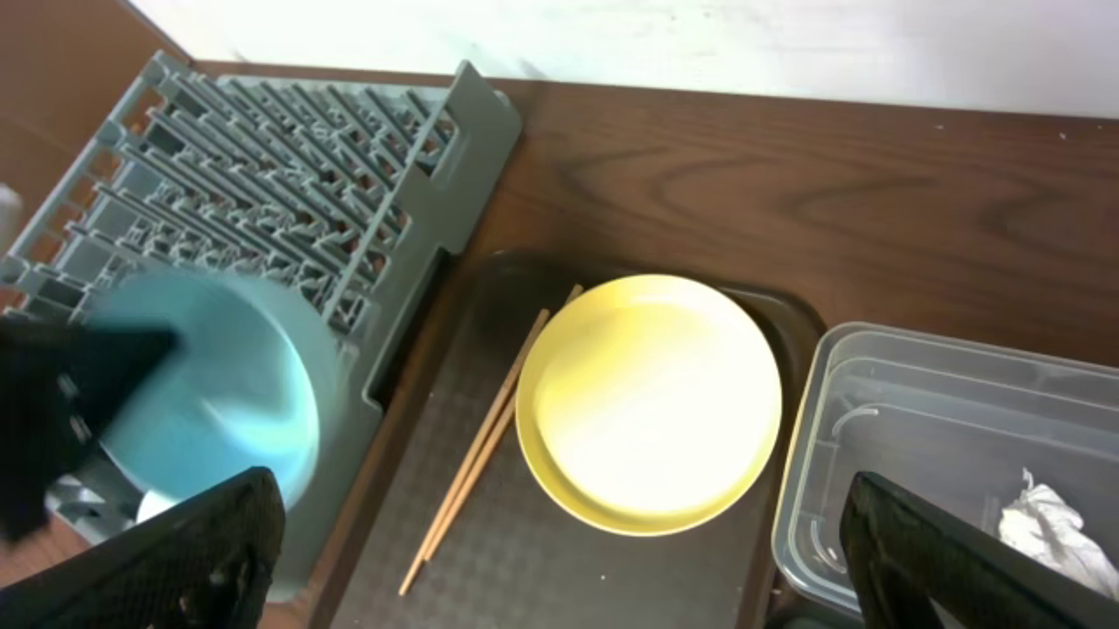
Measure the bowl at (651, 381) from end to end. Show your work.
Physical size ~ 18.5 cm
Opposite edges: (516, 406), (780, 406)
Size in pixels = 780 - 516 = 264 px
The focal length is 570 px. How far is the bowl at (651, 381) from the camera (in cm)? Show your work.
Distance = focal length * physical size / size in pixels = 570 * 18.5 / 264 = 39.9 cm
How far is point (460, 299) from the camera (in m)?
0.506
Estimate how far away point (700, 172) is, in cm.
48.0
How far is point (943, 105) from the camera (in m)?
0.429
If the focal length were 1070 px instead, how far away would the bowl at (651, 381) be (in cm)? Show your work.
Distance = focal length * physical size / size in pixels = 1070 * 18.5 / 264 = 75.0 cm
